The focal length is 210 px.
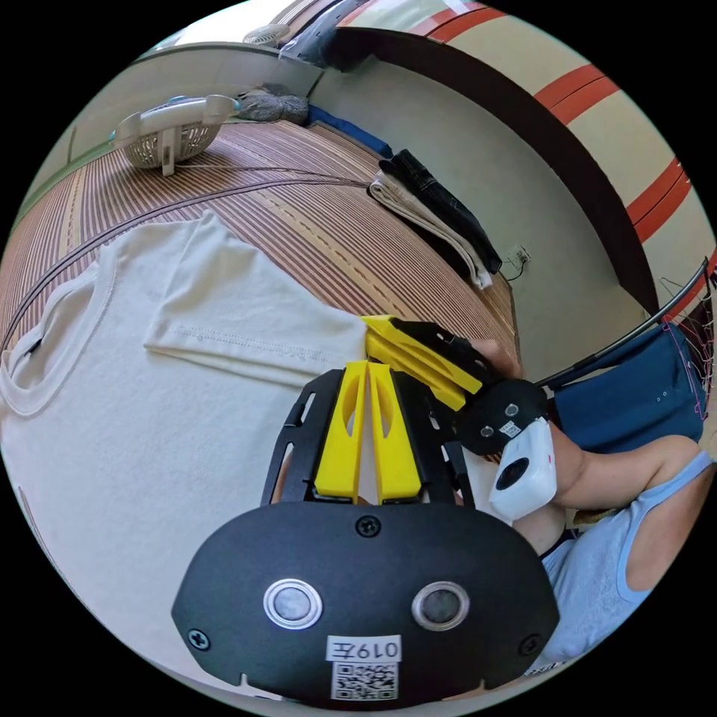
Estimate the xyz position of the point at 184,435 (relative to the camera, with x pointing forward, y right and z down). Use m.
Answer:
(0.161, -0.178, 0.070)

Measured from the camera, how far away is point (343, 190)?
584mm

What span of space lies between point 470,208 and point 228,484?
205.4 cm

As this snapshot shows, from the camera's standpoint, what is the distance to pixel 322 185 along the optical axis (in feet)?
1.739

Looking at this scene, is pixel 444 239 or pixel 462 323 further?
pixel 444 239

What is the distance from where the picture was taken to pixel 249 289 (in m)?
0.262

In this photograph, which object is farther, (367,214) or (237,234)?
(367,214)

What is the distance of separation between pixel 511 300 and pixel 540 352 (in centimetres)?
101.0

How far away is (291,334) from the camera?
269mm

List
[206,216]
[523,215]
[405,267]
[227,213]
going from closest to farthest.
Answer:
[206,216]
[227,213]
[405,267]
[523,215]

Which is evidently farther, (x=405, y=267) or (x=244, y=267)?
(x=405, y=267)

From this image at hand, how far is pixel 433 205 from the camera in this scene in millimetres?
591

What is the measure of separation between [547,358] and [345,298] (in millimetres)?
2385

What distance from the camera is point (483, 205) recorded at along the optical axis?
123.1cm

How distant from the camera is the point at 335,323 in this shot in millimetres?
299

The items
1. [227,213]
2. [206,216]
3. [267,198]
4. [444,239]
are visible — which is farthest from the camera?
[444,239]

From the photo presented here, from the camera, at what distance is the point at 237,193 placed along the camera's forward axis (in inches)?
13.38

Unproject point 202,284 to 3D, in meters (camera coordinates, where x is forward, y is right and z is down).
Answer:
(0.224, -0.215, -0.110)

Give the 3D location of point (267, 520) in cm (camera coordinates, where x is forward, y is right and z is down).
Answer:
(4.6, -2.6, 4.4)

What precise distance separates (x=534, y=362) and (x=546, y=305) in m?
0.657

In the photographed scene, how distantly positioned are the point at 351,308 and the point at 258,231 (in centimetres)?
23.3

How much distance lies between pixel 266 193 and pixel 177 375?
0.482 meters

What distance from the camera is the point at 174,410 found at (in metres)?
0.163
